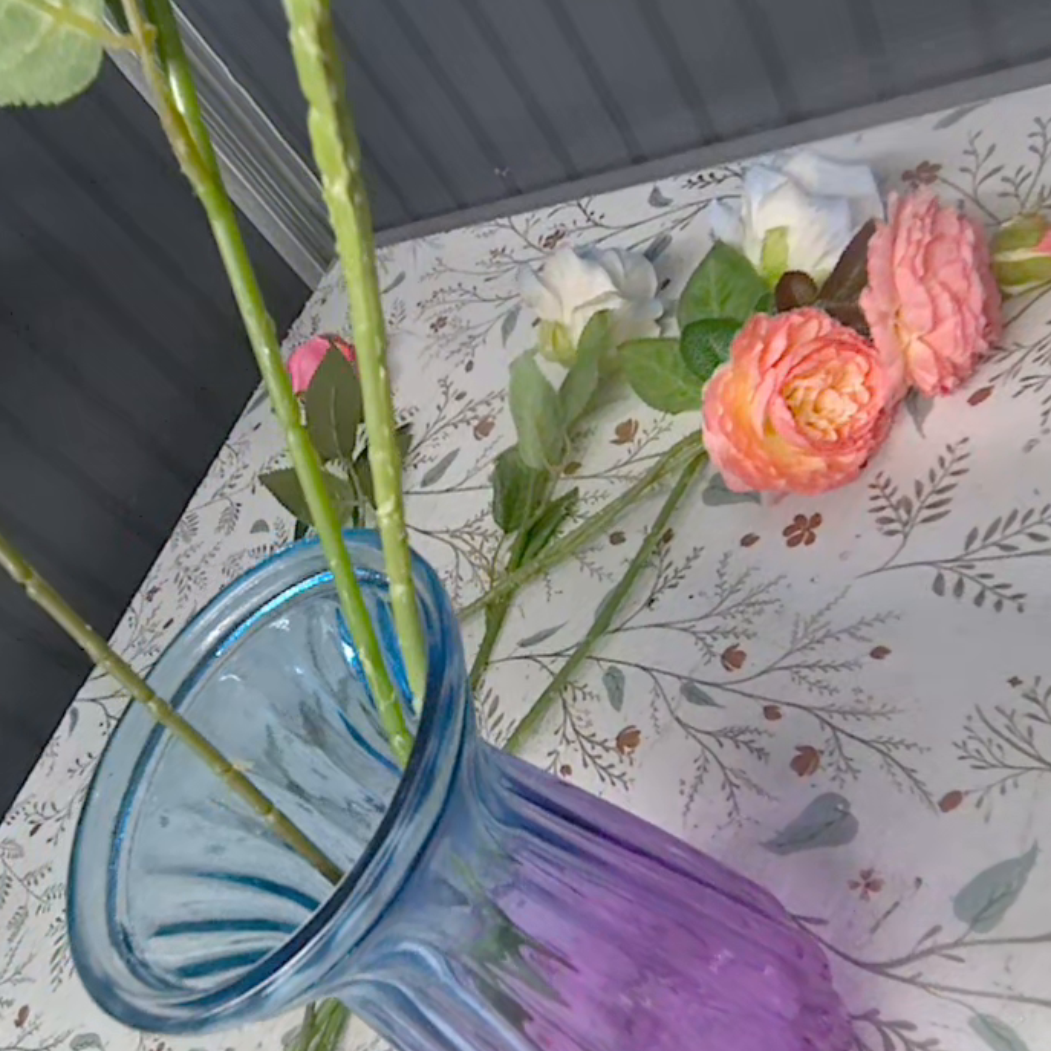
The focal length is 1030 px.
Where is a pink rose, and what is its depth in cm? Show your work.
Pixel: (805, 390)
Edges: (724, 362), (867, 459)
Span in pixels = √((867 − 724)² + (459 − 362)²) = 173 px
Real span ≈ 6.9 cm
Depth = focal length × real span ÷ span in pixels = 1030 × 6.9 ÷ 173 = 41.1 cm
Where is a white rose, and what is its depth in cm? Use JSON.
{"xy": [805, 199], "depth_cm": 45.4}
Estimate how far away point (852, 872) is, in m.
0.35
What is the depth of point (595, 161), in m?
0.71
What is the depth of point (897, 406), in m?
0.43
